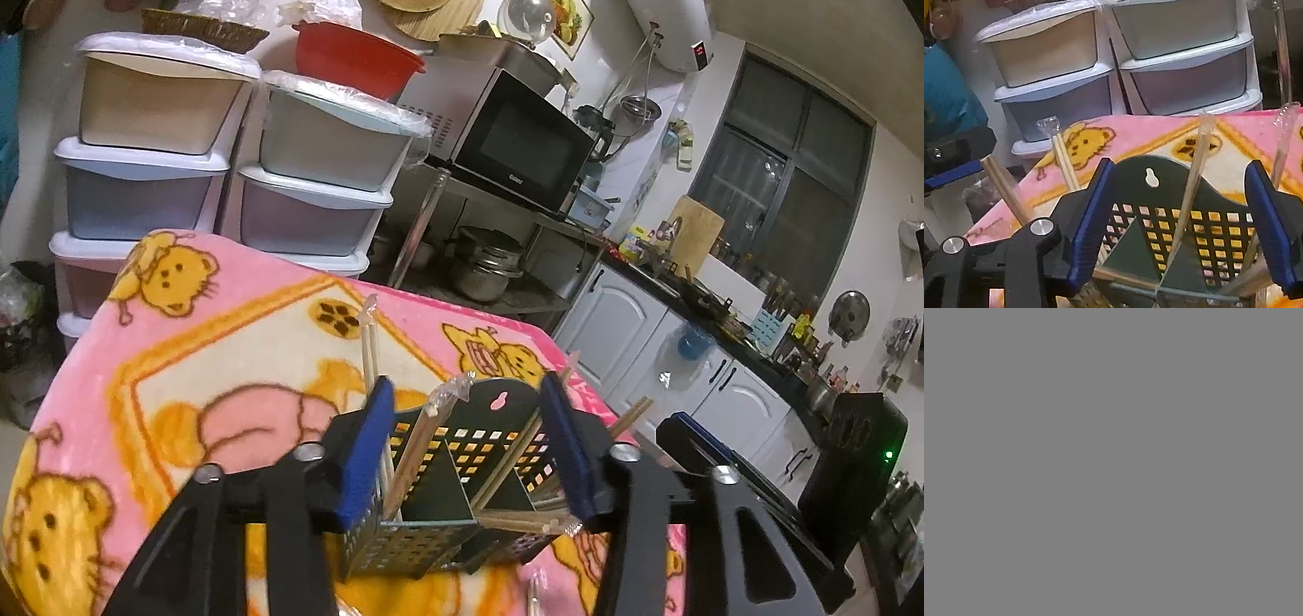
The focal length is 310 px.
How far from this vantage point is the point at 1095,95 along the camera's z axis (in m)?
0.812

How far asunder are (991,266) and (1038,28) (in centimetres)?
71.0

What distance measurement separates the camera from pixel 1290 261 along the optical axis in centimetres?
7.0

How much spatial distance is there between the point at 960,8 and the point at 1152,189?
1086mm

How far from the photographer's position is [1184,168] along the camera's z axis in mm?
218

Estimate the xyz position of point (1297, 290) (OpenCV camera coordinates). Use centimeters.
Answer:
(4.4, 3.9, 6.6)

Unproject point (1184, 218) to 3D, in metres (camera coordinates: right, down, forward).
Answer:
(0.049, 0.047, 0.218)

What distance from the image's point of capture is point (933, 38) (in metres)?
0.927

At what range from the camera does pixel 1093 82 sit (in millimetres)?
787

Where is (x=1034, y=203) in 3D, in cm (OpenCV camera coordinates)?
(-13.7, 8.9, 52.6)

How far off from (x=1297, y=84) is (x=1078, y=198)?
1061 millimetres

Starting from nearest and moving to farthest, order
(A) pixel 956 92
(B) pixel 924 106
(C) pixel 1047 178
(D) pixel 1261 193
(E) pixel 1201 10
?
(D) pixel 1261 193
(C) pixel 1047 178
(E) pixel 1201 10
(B) pixel 924 106
(A) pixel 956 92

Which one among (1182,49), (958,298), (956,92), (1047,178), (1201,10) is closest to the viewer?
(958,298)

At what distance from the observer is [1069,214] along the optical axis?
0.335ft

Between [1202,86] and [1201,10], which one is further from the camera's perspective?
[1202,86]

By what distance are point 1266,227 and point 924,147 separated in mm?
165

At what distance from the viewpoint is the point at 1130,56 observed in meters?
0.753

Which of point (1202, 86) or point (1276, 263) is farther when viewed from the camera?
point (1202, 86)

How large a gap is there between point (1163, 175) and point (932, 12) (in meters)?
1.086

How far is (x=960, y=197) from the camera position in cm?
126.5

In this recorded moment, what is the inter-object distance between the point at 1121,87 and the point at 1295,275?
0.788 metres

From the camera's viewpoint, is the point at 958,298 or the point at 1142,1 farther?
the point at 1142,1

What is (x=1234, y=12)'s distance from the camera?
25.74 inches
